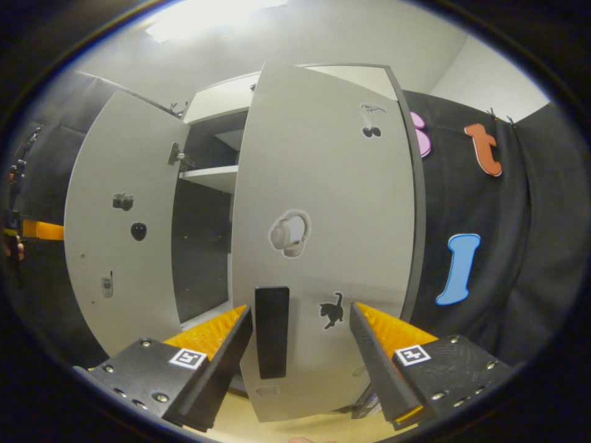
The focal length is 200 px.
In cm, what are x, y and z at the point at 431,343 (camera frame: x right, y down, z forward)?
(6.9, 6.9, 6.3)

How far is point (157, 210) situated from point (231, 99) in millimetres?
338

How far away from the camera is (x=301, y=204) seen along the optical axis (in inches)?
8.45

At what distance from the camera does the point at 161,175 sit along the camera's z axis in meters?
0.352

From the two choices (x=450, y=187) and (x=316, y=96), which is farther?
(x=450, y=187)

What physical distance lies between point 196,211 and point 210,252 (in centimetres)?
15.8

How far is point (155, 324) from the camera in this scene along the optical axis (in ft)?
0.980

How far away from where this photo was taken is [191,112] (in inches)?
15.70

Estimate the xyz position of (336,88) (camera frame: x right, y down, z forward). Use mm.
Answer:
(62, -235, 235)

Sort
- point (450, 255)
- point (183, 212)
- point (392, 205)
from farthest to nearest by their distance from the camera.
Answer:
point (450, 255) > point (183, 212) > point (392, 205)

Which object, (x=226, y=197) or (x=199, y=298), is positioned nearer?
(x=199, y=298)

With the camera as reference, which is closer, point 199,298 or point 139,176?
point 139,176

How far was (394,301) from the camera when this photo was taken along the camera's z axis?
10.13 inches

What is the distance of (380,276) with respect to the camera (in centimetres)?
25.1

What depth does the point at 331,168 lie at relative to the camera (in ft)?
0.749

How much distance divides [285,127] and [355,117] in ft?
0.387

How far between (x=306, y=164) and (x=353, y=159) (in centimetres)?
6.9

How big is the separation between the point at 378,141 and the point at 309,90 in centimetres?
13.3

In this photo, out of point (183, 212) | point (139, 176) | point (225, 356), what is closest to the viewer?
point (225, 356)

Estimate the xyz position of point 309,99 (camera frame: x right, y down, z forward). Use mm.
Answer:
(19, -187, 218)

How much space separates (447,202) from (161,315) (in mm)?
928

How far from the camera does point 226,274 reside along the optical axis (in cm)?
65.0

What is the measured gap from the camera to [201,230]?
1.719 feet
